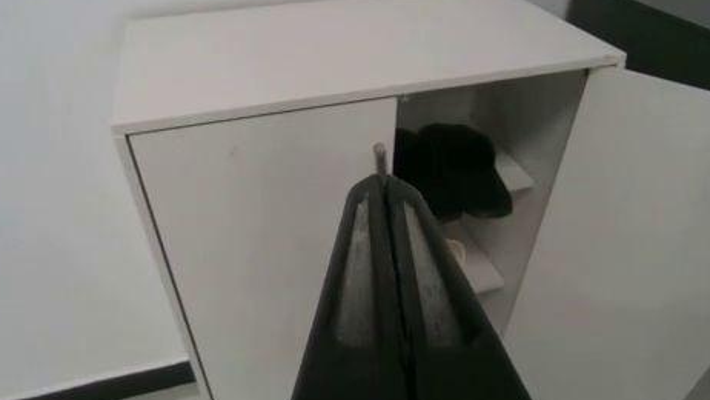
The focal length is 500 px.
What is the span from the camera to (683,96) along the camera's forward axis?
0.462m

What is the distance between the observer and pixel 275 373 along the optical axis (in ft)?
2.024

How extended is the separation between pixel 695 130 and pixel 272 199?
0.392 meters

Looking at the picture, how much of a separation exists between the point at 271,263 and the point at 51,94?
0.354 metres

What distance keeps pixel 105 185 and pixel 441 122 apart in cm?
49.9

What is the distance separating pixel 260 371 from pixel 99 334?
1.329 ft

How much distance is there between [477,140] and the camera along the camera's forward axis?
673 millimetres

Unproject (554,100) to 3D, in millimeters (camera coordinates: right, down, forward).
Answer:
(227, -113, 584)

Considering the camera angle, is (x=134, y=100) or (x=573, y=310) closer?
(x=134, y=100)

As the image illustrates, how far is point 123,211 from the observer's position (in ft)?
2.352

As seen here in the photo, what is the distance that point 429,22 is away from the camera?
1.791ft

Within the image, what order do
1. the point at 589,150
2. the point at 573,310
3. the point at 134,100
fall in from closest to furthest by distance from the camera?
1. the point at 134,100
2. the point at 589,150
3. the point at 573,310

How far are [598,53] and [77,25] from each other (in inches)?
21.72

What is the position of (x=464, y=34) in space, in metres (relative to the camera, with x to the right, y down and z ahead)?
(0.111, -0.166, 0.516)

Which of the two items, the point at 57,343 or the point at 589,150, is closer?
the point at 589,150

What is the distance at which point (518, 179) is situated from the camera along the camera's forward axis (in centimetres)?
66.2

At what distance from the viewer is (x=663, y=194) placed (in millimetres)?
518

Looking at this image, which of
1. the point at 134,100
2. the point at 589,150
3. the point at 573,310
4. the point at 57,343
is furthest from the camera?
the point at 57,343

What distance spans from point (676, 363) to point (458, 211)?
12.52 inches

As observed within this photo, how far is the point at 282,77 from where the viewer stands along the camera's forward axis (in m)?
0.427

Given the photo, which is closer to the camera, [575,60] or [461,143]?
[575,60]

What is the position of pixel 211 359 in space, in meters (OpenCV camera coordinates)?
(-0.161, 0.178, 0.556)

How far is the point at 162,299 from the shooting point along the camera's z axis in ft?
2.755
